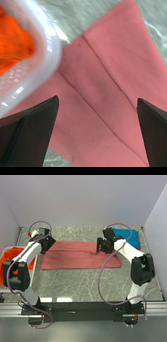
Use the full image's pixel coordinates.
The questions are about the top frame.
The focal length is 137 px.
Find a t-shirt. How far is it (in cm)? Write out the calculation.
Pixel: (114, 87)
Endpoints: (62, 157), (157, 50)
Span in the image = √((157 − 62)² + (157 − 50)²) = 143 px
True span ≈ 28.7 cm
Distance from the camera = focal length × true span ÷ span in the image = 137 × 28.7 ÷ 143 = 27.5 cm
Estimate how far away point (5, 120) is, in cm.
8.3
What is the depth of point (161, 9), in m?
0.255
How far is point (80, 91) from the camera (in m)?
0.247
